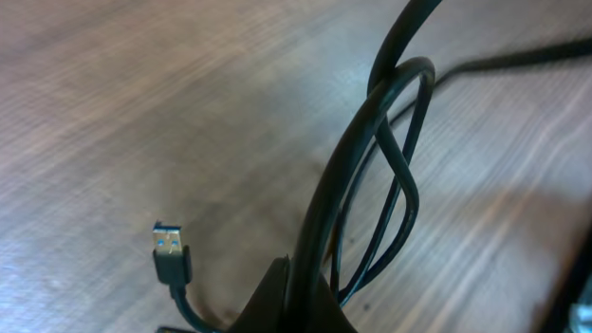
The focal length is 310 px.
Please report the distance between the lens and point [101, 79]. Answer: 16.2 cm
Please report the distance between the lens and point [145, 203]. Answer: 16.5 cm
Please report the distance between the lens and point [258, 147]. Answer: 19.3 cm
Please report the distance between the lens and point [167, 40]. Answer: 17.7 cm
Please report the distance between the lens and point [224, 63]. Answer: 18.9 cm
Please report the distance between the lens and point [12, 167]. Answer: 14.4 cm
